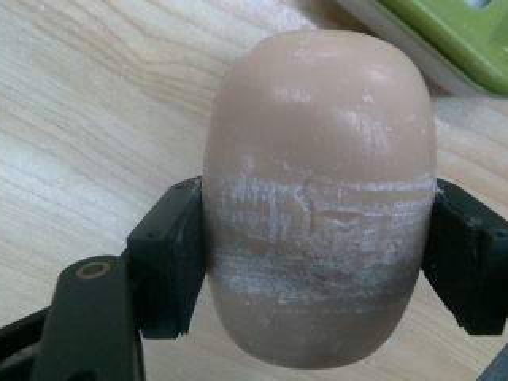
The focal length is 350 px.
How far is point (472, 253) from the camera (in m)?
0.071
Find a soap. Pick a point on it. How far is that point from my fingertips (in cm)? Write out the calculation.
Where the fingertips would meet: pixel (318, 210), depth ~ 11.2 cm
Soap: pixel (318, 189), depth ~ 6.9 cm
Ahead = object depth - fingertip depth = 6.9 - 11.2 = -4.3 cm
Right of the fingertips ~ -0.3 cm
Down from the fingertips ~ -0.7 cm
Straight-line distance = sqrt(ahead**2 + right**2 + down**2) = sqrt((-4.3)**2 + (-0.3)**2 + (-0.7)**2) = 4.4 cm
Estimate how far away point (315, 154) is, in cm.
6.8
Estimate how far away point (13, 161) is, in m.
0.130
